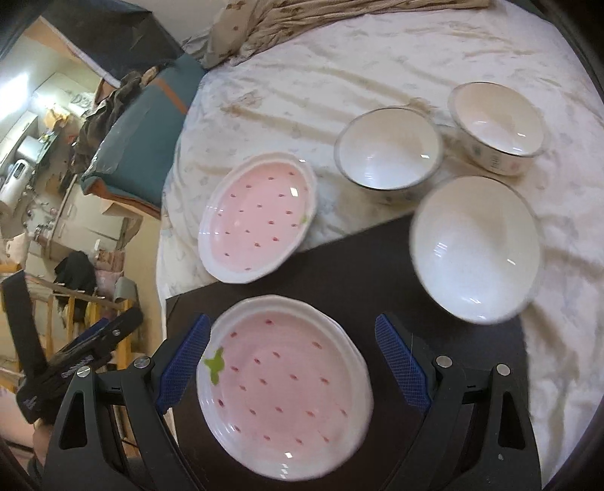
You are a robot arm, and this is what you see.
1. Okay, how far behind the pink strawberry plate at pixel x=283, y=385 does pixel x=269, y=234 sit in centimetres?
9.3
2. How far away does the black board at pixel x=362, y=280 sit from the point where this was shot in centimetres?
22.4
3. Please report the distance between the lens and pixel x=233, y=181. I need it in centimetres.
35.9
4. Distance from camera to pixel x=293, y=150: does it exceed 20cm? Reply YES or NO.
YES.
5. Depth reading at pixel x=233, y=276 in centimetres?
28.4
